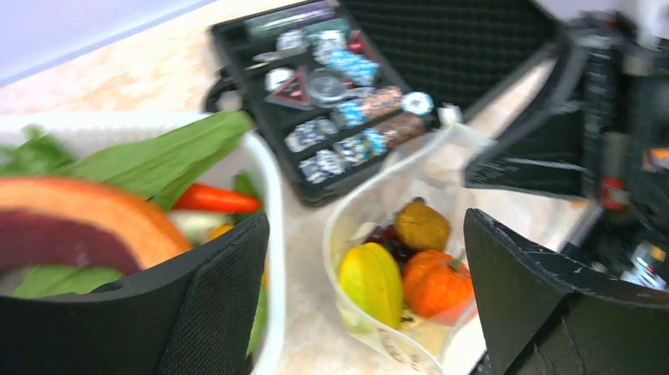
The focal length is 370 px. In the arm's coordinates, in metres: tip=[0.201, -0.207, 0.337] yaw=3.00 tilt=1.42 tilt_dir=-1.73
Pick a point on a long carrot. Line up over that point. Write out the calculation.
Long carrot: pixel (203, 197)
Going straight down, the gripper lands at: (331, 333)
Error right in the picture ≈ -0.146 m
Error up in the picture ≈ 0.118 m
Picture right, in the arm's axes = (cos(yaw), sin(yaw)) = (cos(3.00), sin(3.00)) = (-0.990, 0.141)
Picture up, in the arm's axes = (-sin(yaw), cos(yaw)) = (-0.141, -0.990)
Move = error right * picture right + error up * picture up = -0.146 * (-0.990, 0.141) + 0.118 * (-0.141, -0.990) = (0.128, -0.137) m
Target = tip + move = (0.201, -0.207) + (0.128, -0.137) = (0.329, -0.344) m
Distance to move = sqrt(0.128^2 + (-0.137)^2) = 0.187 m
Lined up before moving (within 0.02 m)? 0.187 >= 0.02, so no
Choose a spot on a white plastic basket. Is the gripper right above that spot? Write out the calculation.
White plastic basket: pixel (89, 131)
Going straight down, the gripper lands at: (331, 333)
Error right in the picture ≈ -0.246 m
Error up in the picture ≈ 0.152 m
Picture right, in the arm's axes = (cos(yaw), sin(yaw)) = (cos(3.00), sin(3.00)) = (-0.990, 0.141)
Picture up, in the arm's axes = (-sin(yaw), cos(yaw)) = (-0.141, -0.990)
Move = error right * picture right + error up * picture up = -0.246 * (-0.990, 0.141) + 0.152 * (-0.141, -0.990) = (0.222, -0.185) m
Target = tip + move = (0.201, -0.207) + (0.222, -0.185) = (0.423, -0.392) m
Distance to move = sqrt(0.222^2 + (-0.185)^2) = 0.289 m
Lined up (within 0.02 m)? 0.289 >= 0.02, so no
